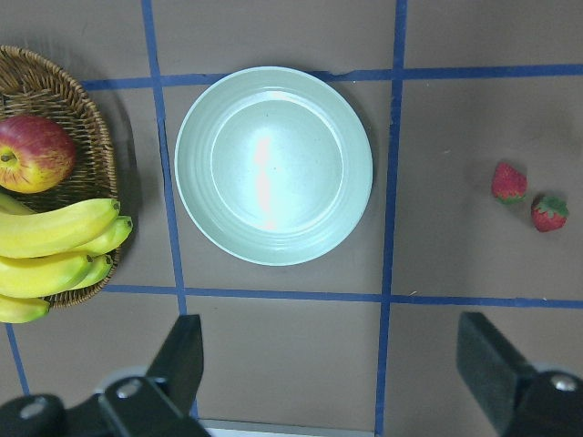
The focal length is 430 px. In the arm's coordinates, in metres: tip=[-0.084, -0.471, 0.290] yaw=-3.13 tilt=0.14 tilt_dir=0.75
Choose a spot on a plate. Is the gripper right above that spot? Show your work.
Plate: pixel (274, 159)
Going straight down, the gripper lands at: (344, 172)
Gap right in the picture ≈ -0.071 m
Gap up in the picture ≈ 0.013 m
Picture right, in the arm's axes = (cos(yaw), sin(yaw)) = (cos(-3.13), sin(-3.13)) = (-1.000, -0.012)
Picture up, in the arm's axes = (-sin(yaw), cos(yaw)) = (0.012, -1.000)
Move = gap right * picture right + gap up * picture up = -0.071 * (-1.000, -0.012) + 0.013 * (0.012, -1.000) = (0.071, -0.012) m
New position = tip + move = (-0.084, -0.471) + (0.071, -0.012) = (-0.013, -0.483) m
Length of the move = sqrt(0.071^2 + (-0.012)^2) = 0.072 m
Lined up (within 0.02 m)? 0.072 >= 0.02, so no
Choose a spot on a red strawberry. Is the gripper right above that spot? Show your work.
Red strawberry: pixel (508, 182)
Going straight down, the gripper lands at: (344, 172)
Gap right in the picture ≈ 0.152 m
Gap up in the picture ≈ -0.006 m
Picture right, in the arm's axes = (cos(yaw), sin(yaw)) = (cos(-3.13), sin(-3.13)) = (-1.000, -0.012)
Picture up, in the arm's axes = (-sin(yaw), cos(yaw)) = (0.012, -1.000)
Move = gap right * picture right + gap up * picture up = 0.152 * (-1.000, -0.012) + (-0.006) * (0.012, -1.000) = (-0.152, 0.004) m
New position = tip + move = (-0.084, -0.471) + (-0.152, 0.004) = (-0.236, -0.467) m
Length of the move = sqrt((-0.152)^2 + 0.004^2) = 0.152 m
Lined up (within 0.02 m)? 0.152 >= 0.02, so no
